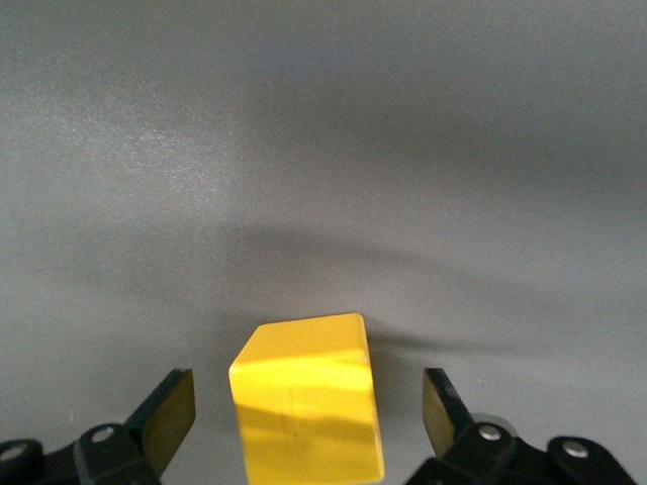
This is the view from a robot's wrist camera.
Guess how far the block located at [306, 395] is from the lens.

approx. 12.9 centimeters

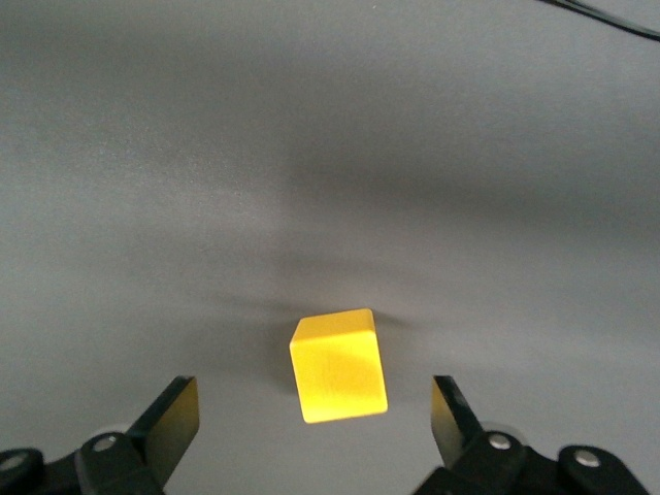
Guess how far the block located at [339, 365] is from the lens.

approx. 22.2 centimeters

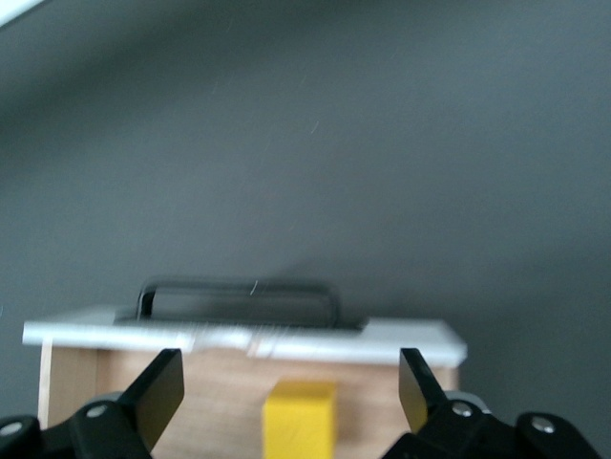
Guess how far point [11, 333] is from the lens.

approx. 48.5 centimeters

